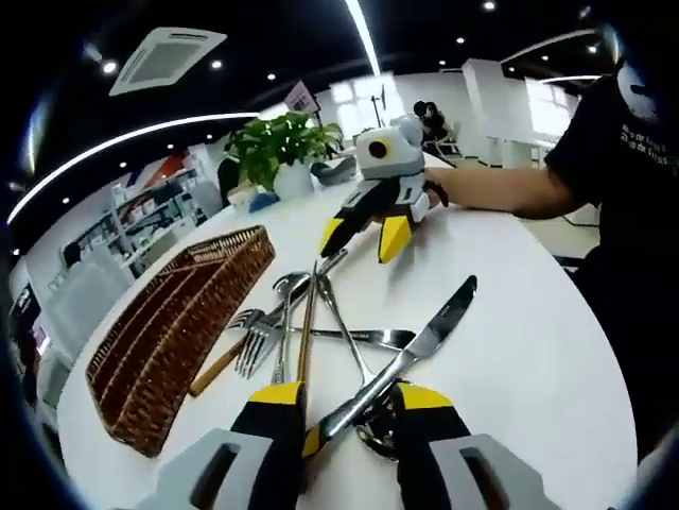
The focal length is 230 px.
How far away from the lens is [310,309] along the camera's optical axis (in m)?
0.208

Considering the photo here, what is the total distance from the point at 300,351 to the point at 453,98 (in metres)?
4.914

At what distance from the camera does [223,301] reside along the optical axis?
8.90 inches

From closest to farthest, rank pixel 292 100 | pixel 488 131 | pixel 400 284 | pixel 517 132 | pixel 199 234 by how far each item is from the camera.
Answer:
pixel 400 284, pixel 199 234, pixel 292 100, pixel 517 132, pixel 488 131

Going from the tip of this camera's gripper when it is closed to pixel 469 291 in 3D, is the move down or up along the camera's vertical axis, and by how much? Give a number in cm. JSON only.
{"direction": "up", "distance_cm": 3.6}

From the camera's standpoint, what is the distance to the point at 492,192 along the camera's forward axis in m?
0.288

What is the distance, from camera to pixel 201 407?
13.7 centimetres

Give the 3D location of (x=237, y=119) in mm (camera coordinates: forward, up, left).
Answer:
(3590, 3460, 2538)

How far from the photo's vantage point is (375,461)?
92 millimetres

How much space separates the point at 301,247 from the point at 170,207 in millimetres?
3802

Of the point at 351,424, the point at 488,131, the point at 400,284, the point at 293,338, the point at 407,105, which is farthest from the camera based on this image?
the point at 407,105

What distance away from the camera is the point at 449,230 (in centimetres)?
28.2

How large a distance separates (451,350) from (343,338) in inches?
3.30

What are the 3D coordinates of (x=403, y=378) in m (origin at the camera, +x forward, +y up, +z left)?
(0.134, -0.068, -0.035)

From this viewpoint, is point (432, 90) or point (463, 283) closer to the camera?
point (463, 283)

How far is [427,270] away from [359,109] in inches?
185.00

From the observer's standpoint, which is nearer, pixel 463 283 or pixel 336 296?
pixel 463 283

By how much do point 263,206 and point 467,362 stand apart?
2.501ft

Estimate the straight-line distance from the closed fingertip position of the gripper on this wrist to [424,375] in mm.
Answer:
54

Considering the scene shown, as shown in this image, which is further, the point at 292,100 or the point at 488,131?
the point at 488,131

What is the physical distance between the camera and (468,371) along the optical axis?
0.125 metres

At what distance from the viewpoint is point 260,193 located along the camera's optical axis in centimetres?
73.7

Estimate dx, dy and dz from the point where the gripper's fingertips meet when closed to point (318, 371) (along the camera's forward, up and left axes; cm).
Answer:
(3.1, -2.1, 2.2)

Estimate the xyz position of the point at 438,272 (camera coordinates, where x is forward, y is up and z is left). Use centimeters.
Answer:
(21.6, 0.3, -8.9)

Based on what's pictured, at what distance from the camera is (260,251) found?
30.1 centimetres

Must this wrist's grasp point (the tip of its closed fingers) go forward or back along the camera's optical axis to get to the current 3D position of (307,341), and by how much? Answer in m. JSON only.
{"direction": "forward", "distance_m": 0.052}

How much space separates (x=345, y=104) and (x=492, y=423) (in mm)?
4958
